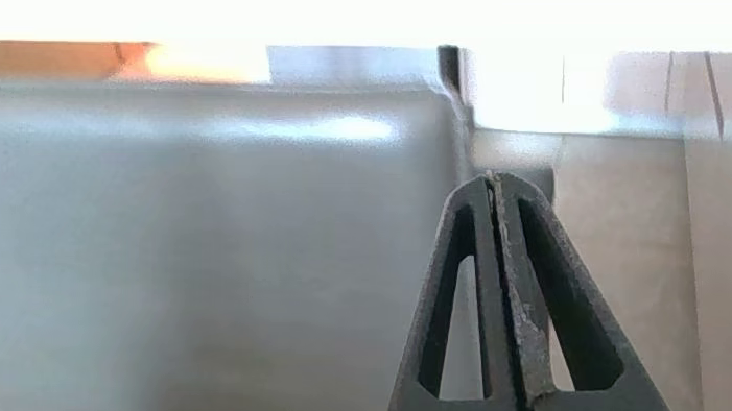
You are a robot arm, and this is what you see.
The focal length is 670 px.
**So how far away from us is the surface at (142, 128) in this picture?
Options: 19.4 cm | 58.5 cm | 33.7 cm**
33.7 cm

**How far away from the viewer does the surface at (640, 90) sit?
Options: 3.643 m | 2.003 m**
2.003 m

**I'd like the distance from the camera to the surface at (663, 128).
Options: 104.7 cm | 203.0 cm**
203.0 cm

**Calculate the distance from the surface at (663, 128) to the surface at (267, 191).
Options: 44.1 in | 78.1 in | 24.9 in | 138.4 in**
78.1 in

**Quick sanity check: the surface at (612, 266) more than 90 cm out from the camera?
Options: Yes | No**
Yes

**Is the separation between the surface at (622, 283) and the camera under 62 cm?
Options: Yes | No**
No

